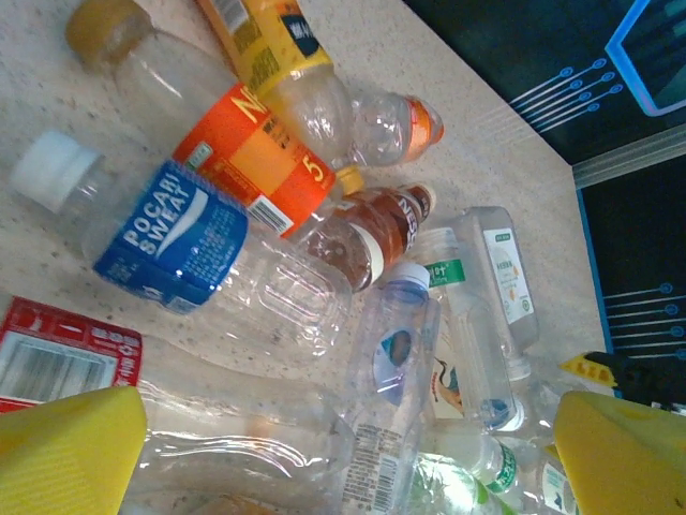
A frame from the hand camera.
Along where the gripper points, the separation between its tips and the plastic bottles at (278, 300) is 10 centimetres.
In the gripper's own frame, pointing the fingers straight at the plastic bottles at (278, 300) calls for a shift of 3 centimetres left and 4 centimetres down.
